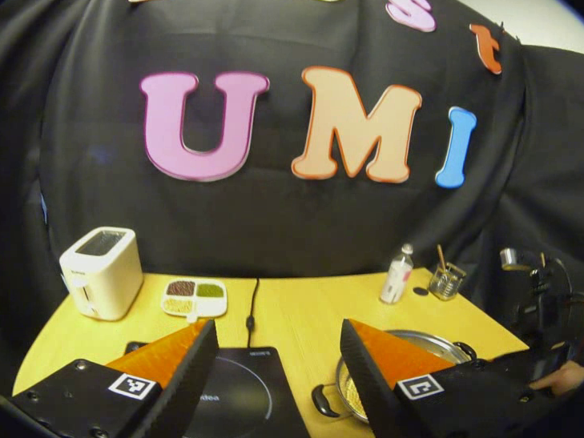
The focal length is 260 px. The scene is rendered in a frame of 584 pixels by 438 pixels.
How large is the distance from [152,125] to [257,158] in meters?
0.277

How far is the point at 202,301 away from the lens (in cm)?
56.7

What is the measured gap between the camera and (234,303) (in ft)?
1.980

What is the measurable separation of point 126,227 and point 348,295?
0.659m

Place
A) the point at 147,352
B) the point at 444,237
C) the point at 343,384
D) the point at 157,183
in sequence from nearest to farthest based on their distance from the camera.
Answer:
the point at 147,352 < the point at 343,384 < the point at 157,183 < the point at 444,237

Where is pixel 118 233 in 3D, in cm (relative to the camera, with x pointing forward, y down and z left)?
(54.9, 4.7, 44.3)

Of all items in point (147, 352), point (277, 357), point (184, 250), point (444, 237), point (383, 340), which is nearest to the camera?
point (147, 352)

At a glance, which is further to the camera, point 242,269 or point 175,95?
point 242,269

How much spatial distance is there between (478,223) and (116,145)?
1.228 metres

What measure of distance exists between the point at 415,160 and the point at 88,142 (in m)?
0.910

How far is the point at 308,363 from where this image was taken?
432 millimetres

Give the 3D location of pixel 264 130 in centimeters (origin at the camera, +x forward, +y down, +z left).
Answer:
(56.4, -23.6, 6.2)

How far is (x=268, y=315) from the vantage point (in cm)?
57.2

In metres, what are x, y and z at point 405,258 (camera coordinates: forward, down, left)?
(0.609, 0.117, -0.294)

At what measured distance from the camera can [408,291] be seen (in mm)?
715

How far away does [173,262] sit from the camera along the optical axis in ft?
2.213

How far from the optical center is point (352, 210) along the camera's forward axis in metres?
0.700

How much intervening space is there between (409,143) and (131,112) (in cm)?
74.3

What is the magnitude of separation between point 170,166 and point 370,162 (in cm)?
51.2

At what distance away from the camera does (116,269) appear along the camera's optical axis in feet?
1.455

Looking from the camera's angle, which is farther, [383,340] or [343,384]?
[343,384]

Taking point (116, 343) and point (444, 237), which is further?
point (444, 237)

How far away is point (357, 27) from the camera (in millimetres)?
479
